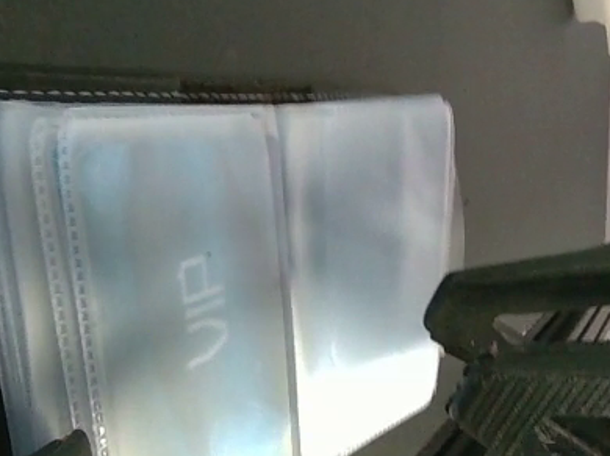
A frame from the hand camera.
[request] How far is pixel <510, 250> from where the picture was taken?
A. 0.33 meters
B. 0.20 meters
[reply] A
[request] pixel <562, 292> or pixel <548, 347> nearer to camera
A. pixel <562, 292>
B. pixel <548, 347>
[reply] B
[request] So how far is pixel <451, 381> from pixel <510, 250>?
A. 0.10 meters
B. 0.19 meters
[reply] A
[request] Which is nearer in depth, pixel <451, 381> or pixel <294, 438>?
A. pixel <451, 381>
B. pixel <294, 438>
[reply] B
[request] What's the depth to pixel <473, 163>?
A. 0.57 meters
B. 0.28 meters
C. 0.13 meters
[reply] B
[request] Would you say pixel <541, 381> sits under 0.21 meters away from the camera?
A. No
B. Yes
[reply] B
